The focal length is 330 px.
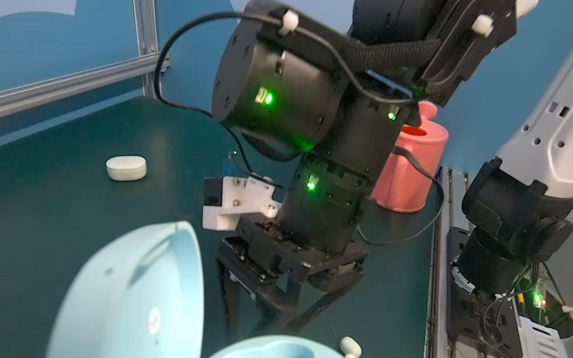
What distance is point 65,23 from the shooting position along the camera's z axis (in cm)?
62.2

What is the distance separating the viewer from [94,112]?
0.71 meters

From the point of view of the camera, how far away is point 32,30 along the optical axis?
57.1 centimetres

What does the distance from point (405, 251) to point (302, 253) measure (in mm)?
305

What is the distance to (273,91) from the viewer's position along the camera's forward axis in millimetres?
177

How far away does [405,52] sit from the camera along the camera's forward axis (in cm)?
18.6

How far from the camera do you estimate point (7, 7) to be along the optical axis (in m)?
0.53

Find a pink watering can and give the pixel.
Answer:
(405, 168)

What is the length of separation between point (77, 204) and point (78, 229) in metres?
0.06

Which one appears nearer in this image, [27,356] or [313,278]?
[313,278]

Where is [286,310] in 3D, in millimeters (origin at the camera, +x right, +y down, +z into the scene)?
(-1, 79, 206)

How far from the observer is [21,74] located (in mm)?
572

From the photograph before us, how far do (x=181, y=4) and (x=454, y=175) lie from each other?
0.67 meters

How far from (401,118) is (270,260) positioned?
118mm

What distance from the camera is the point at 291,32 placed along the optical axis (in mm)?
170

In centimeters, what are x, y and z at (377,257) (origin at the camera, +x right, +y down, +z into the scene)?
(12.3, 10.2, 45.3)

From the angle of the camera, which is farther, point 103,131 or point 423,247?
point 103,131

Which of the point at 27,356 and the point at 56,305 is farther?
the point at 56,305
